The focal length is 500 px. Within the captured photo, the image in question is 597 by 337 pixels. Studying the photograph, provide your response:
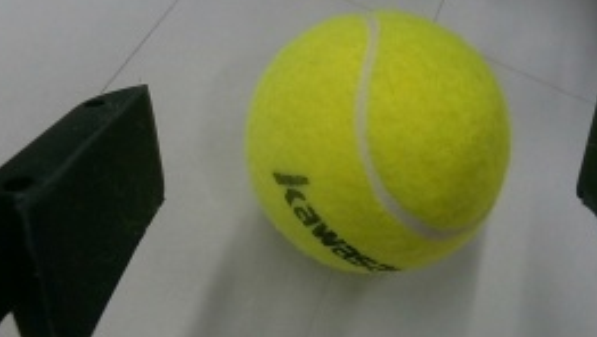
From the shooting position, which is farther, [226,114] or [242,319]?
[226,114]

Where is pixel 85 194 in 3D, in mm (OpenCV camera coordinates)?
(-31, 4, 75)

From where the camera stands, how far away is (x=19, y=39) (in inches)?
6.80

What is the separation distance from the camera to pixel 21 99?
0.534 feet

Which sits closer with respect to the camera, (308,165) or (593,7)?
(308,165)

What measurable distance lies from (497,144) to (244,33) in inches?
4.26

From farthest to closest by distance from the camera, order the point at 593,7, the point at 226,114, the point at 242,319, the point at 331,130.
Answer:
the point at 593,7 > the point at 226,114 > the point at 242,319 > the point at 331,130

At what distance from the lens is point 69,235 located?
0.072 meters

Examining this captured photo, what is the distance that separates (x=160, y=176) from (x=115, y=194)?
0.016 metres

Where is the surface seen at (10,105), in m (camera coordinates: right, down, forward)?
(-0.090, -0.020, 0.161)

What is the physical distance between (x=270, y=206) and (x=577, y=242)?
0.110m

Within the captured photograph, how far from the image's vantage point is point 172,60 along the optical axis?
176 mm

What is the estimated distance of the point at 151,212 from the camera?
0.095 metres

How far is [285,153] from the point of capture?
106mm

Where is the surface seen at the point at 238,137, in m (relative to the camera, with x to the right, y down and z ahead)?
(-0.019, -0.010, 0.165)

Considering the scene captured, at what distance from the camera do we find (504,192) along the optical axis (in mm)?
165

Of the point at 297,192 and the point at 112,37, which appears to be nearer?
the point at 297,192

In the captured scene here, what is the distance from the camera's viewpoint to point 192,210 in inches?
5.98

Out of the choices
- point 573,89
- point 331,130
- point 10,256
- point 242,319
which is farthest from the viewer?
point 573,89

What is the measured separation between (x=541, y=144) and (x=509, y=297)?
0.061 metres

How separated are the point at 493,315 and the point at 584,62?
11.9 centimetres

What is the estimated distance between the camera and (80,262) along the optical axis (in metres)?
0.075
